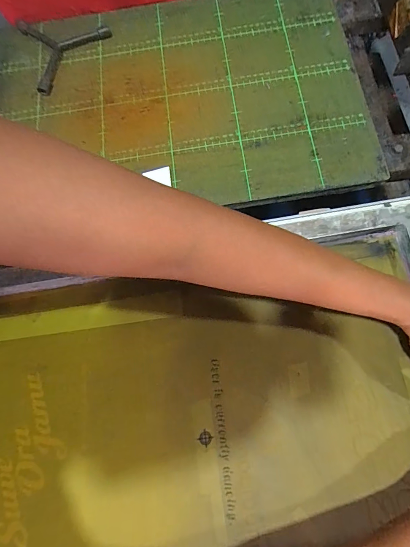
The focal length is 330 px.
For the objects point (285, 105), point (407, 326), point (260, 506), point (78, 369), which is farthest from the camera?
point (285, 105)

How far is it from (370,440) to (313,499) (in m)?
0.09

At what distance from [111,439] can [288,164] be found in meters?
0.42

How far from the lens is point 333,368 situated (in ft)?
1.24

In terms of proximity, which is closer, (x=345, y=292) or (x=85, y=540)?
(x=345, y=292)

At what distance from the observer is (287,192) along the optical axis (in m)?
0.44

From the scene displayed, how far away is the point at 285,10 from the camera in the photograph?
0.53m

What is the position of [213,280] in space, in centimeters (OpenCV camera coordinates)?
(0.9, 0.6, 28.8)

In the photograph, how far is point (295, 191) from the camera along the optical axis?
0.44 m

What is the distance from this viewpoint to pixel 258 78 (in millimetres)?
491

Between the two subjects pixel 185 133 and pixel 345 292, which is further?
pixel 185 133

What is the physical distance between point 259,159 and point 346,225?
160 millimetres

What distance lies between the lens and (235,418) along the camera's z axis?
15.05 inches

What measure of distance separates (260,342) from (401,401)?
0.555ft

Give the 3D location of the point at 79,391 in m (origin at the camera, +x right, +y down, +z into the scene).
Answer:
(-0.147, 0.140, 0.417)

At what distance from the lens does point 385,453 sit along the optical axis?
0.35 m

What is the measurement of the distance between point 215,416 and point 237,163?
33.3 centimetres

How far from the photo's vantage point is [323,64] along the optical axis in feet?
1.58

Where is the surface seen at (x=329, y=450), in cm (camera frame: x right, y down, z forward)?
(13.8, 19.2, 35.7)

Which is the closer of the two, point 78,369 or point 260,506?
point 260,506

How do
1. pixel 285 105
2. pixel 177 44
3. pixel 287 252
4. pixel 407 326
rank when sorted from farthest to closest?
pixel 177 44 → pixel 285 105 → pixel 407 326 → pixel 287 252

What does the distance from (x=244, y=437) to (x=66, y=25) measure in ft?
2.25

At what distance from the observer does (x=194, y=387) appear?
39.9 centimetres
